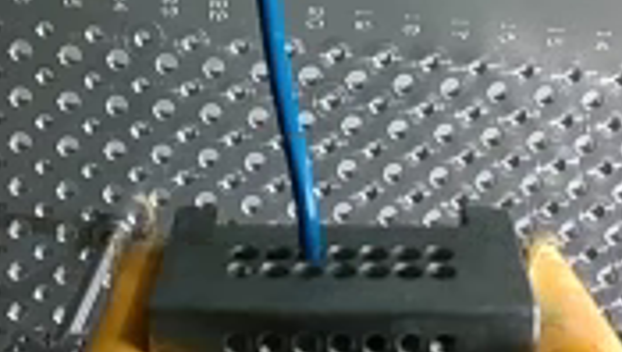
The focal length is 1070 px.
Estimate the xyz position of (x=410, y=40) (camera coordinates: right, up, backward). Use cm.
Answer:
(4.1, 5.6, -44.0)

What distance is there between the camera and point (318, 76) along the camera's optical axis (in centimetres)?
44.8

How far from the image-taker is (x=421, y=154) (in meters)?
0.460

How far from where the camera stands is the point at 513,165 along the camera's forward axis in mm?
461

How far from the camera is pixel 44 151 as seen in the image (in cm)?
45.7

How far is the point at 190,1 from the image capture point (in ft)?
1.427

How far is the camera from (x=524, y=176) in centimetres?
46.0

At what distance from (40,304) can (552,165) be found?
23.4 cm

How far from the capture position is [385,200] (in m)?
0.465

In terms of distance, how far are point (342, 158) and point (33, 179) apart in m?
0.133

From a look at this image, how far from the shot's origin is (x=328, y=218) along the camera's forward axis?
1.535 ft

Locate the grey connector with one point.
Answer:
(339, 307)

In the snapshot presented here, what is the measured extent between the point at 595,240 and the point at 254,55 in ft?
0.559

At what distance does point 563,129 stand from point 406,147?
0.219 feet

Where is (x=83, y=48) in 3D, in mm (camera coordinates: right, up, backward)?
(-94, 53, -442)
